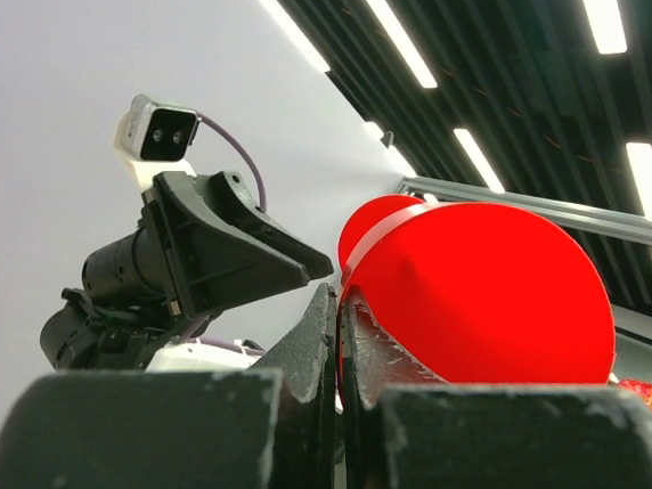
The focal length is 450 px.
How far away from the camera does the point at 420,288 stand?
0.141 meters

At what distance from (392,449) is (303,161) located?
0.873m

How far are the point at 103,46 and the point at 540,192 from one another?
3028 mm

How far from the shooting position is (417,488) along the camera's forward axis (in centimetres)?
3.0

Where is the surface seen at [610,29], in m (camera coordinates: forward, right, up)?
(1.634, 1.087, 0.823)

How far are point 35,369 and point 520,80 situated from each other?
2404mm

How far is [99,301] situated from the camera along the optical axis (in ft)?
1.211

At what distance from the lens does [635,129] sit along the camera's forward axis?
206.1cm

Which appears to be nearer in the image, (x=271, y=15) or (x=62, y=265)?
(x=62, y=265)

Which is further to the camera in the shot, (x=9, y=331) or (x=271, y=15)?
(x=271, y=15)

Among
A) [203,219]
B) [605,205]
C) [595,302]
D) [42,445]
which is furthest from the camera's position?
[605,205]

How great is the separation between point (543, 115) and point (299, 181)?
207.9cm

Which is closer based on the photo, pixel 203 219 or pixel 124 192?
pixel 203 219

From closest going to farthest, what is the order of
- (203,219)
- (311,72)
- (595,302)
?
(595,302) < (203,219) < (311,72)

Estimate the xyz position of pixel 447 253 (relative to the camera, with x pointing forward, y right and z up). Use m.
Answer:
(0.138, 0.038, -0.003)

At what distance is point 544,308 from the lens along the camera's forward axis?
0.460ft

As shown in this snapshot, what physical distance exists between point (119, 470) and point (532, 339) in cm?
13.9

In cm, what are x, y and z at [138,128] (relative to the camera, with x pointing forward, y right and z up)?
(30.1, -12.7, 7.9)

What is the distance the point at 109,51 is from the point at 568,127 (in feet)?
7.800

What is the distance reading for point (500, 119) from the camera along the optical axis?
258.3cm

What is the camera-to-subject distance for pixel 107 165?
0.688 m

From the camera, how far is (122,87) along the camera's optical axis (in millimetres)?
671

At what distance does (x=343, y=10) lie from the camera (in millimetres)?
2649
